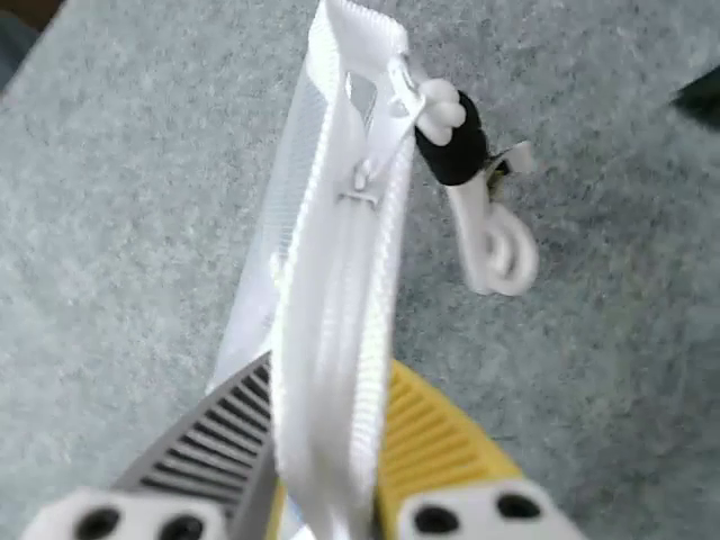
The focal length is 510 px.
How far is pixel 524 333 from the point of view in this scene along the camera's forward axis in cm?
23.9

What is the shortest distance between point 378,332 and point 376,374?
0.010m

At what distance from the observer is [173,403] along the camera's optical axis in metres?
0.299

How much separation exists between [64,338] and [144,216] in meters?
0.096

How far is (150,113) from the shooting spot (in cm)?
33.4

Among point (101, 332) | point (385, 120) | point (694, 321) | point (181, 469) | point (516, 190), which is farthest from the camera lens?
point (101, 332)

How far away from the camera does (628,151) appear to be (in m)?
0.234

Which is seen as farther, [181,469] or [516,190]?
[516,190]

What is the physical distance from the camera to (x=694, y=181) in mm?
224

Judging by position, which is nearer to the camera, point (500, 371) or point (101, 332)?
point (500, 371)

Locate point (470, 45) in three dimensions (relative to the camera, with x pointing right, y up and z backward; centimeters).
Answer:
(6.4, 11.2, -26.5)

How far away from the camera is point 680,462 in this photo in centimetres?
21.3

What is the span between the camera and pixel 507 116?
254 millimetres

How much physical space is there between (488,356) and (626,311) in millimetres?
63

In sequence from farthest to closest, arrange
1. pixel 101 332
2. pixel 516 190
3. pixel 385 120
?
pixel 101 332 > pixel 516 190 > pixel 385 120

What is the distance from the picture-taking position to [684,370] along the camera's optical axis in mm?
216

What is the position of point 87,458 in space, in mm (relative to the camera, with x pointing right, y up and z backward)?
(-159, -119, -315)

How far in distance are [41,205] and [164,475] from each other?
320 millimetres

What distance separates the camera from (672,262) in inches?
8.77

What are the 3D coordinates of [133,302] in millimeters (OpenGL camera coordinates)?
(-133, -24, -318)

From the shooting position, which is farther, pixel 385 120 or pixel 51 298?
pixel 51 298

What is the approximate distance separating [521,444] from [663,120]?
0.159 metres
